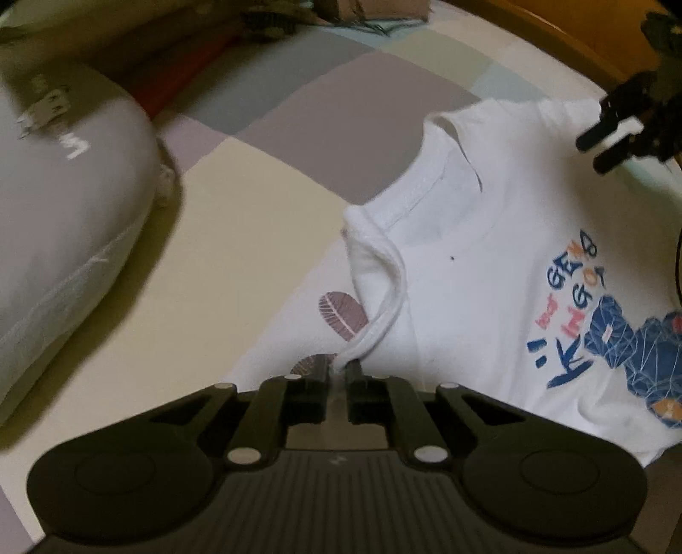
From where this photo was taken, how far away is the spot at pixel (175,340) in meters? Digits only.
0.158
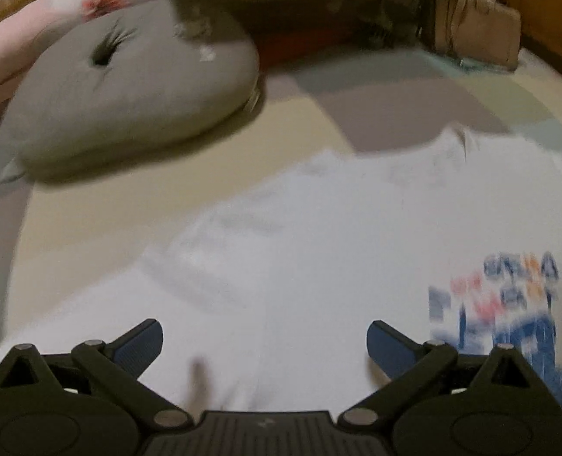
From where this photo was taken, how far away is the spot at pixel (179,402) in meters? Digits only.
0.159
